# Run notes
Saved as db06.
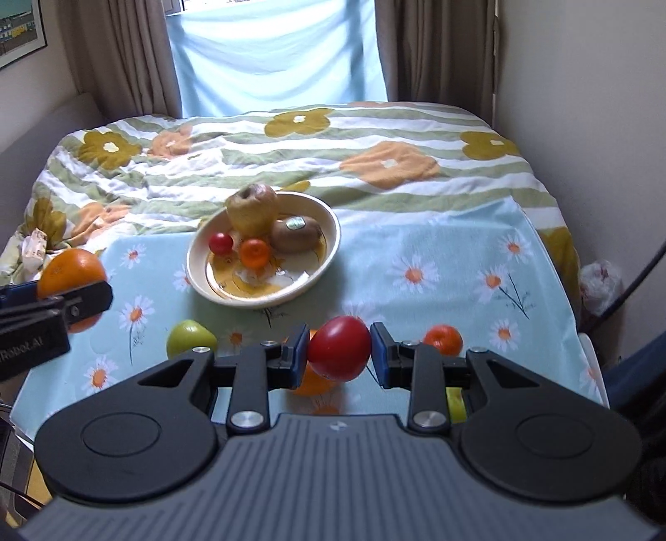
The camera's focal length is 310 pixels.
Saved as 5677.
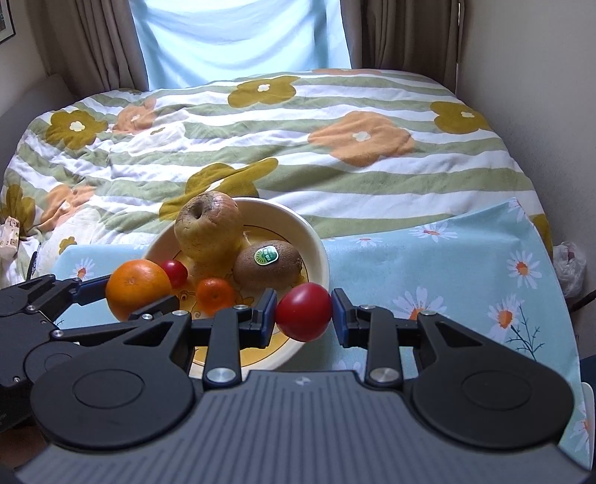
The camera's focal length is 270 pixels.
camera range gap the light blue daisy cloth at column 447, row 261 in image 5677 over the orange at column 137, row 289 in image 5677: 3.7 inches
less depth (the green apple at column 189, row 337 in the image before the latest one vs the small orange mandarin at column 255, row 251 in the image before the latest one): the green apple
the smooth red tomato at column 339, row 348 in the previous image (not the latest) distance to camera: 4.9 inches
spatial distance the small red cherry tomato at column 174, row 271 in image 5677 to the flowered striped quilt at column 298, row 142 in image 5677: 22.3 inches
